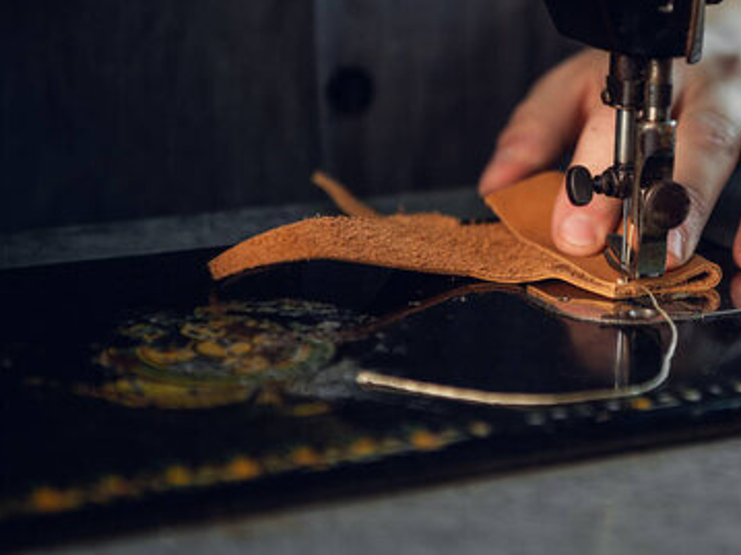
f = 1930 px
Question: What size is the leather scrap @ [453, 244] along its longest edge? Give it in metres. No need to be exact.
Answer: 0.14m.

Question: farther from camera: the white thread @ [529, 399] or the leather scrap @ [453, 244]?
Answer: That would be the leather scrap.

